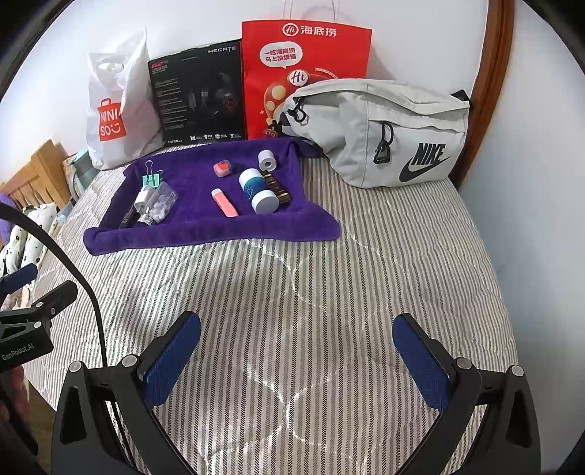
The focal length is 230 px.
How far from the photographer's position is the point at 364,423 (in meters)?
0.167

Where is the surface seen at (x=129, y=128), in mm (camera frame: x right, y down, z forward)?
(-366, -265, 337)

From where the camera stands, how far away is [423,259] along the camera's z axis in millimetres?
286

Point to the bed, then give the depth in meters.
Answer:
(329, 292), 0.253 meters

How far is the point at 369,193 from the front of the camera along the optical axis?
0.361 m

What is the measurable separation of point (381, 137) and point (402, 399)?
34.0cm

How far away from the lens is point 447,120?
1.024 feet

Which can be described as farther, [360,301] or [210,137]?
[210,137]

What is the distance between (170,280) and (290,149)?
0.937 ft

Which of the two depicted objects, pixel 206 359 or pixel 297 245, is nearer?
pixel 206 359

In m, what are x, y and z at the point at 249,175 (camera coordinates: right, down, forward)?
(-0.069, -0.108, 0.314)

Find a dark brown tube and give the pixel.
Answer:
(277, 187)

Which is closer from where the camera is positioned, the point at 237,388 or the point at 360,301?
the point at 237,388

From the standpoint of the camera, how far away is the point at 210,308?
0.235 metres

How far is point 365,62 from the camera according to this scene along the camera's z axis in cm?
29.3

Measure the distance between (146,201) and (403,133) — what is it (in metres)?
0.422

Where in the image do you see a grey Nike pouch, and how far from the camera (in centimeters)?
(384,132), 27.9 centimeters

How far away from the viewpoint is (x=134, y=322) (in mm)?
213

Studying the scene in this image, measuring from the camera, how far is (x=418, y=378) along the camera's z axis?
2.93 inches

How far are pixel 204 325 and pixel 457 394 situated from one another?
236mm
